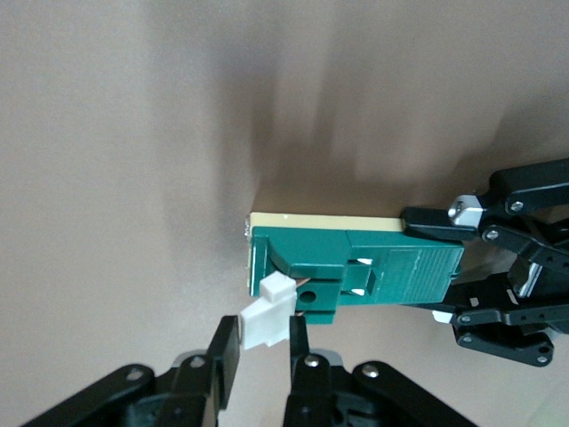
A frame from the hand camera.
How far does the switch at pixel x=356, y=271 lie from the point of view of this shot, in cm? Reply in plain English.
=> Roughly 18.7cm.
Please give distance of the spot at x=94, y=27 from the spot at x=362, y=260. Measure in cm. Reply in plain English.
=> My estimate is 16.8cm.
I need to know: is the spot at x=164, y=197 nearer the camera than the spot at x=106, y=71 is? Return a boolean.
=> false
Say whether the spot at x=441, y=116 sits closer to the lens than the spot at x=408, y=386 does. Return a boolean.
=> false
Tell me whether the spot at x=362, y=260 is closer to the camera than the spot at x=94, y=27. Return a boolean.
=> false
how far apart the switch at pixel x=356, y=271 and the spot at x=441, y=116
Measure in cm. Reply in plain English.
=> The distance is about 9.3cm.
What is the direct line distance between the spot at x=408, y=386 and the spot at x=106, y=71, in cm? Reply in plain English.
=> 17.7cm
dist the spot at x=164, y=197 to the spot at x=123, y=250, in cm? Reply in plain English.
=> They're about 4.6cm apart.
